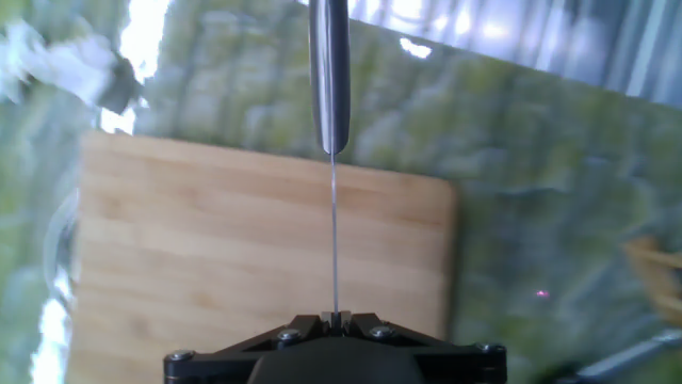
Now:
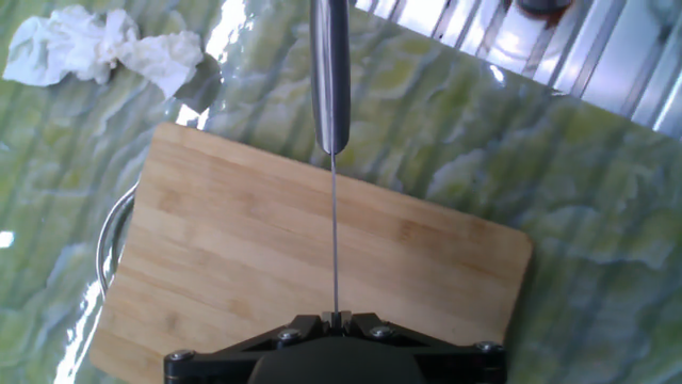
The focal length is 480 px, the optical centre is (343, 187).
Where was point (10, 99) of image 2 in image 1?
out of view
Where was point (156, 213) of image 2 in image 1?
[102, 224]
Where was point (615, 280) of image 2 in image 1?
[527, 206]
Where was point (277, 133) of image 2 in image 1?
[204, 123]
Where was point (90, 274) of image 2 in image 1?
[45, 296]
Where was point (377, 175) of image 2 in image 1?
[309, 150]
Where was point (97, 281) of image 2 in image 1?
[53, 299]
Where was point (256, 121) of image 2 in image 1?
[181, 114]
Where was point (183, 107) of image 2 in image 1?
[103, 110]
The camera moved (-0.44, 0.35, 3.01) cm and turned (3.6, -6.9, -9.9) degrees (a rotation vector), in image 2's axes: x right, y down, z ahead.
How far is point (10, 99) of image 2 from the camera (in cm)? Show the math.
Same point in image 1: out of view, so can't triangulate
Depth ≈ 48.7 cm
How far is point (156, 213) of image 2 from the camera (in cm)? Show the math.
Same point in image 1: (102, 224)
Lens distortion: small
Without the rotation = (102, 224) rotated by (-3.6, 6.9, 9.9) degrees = (164, 216)
Disparity in x = 164 − 156 = 8 px, too small to triangulate
Depth ≈ 43.3 cm
